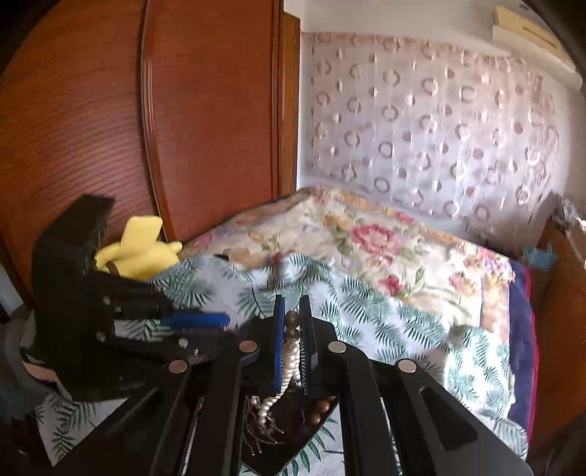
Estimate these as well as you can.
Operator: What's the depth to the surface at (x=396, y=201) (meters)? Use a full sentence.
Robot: From where the picture was taken, the surface at (x=396, y=201) is about 1.82m away.
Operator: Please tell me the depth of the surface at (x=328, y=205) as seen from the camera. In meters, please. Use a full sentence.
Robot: In this image, the depth of the surface at (x=328, y=205) is roughly 1.21m.
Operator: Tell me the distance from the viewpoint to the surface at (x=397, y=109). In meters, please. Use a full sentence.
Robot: The surface at (x=397, y=109) is at a depth of 1.42m.
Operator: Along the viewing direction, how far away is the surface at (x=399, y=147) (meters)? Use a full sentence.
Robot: The depth at the surface at (x=399, y=147) is 1.58m.
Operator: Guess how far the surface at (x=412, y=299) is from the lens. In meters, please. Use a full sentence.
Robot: The surface at (x=412, y=299) lies at roughly 0.68m from the camera.
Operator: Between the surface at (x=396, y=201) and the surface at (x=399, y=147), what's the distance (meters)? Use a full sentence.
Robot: A string stretched from the surface at (x=396, y=201) to the surface at (x=399, y=147) would measure 0.49m.
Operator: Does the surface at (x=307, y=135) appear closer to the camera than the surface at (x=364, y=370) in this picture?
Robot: nope
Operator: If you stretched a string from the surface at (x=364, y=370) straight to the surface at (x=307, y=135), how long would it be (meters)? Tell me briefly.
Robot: Straight-line distance, the surface at (x=364, y=370) to the surface at (x=307, y=135): 2.29m.
